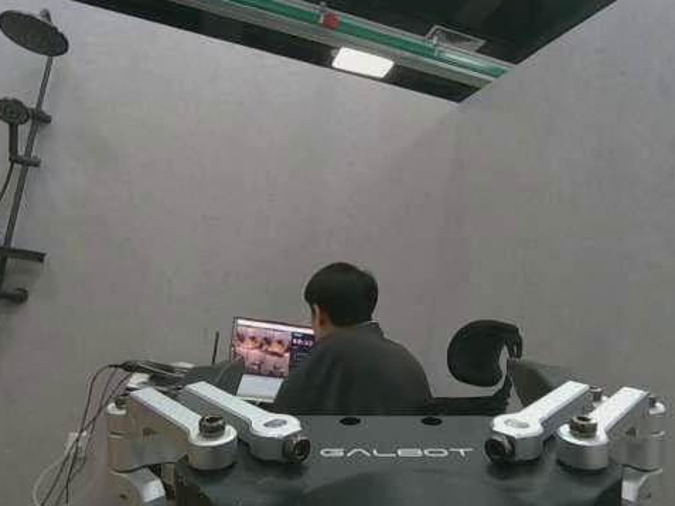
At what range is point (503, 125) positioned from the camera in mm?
2271

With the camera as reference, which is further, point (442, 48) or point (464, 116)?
point (442, 48)

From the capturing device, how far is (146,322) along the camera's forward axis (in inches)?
91.73

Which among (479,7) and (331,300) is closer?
(331,300)

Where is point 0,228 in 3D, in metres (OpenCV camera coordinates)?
(-1.332, -0.099, 2.204)

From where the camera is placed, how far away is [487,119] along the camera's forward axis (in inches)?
94.67

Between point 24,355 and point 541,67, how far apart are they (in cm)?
229.5

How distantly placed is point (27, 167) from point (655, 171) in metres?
2.238

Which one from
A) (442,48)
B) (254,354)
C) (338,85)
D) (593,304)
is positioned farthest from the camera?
(442,48)

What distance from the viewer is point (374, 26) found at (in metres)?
4.375

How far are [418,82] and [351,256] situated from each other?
12.197 ft

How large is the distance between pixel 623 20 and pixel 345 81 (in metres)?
1.237

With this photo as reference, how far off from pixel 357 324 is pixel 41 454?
4.985 feet

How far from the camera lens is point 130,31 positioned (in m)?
2.361

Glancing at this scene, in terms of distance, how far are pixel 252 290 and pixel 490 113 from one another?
50.95 inches

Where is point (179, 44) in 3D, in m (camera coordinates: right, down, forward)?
(-0.693, -0.915, 2.408)

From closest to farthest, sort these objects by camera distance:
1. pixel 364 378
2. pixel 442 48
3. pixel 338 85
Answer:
pixel 364 378
pixel 338 85
pixel 442 48

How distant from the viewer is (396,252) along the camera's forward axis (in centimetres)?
261.8

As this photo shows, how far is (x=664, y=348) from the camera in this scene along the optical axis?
1.325 m

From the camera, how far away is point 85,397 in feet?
7.412

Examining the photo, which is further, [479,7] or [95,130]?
[479,7]

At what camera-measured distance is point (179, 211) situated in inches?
93.75

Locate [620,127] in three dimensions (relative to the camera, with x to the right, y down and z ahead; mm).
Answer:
(830, -369, 1592)
